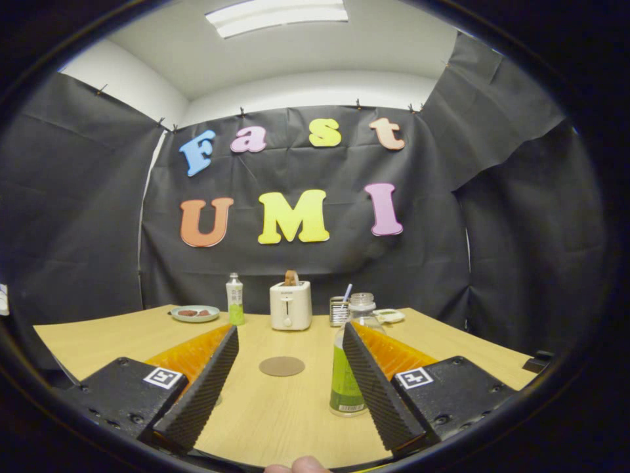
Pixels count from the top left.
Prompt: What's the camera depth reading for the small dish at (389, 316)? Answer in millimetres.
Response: Its depth is about 676 millimetres.

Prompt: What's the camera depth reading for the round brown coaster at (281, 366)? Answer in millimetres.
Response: Its depth is about 363 millimetres.

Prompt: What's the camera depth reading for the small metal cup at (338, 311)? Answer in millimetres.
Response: Its depth is about 681 millimetres.

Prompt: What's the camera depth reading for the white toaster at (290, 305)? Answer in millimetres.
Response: Its depth is about 629 millimetres.

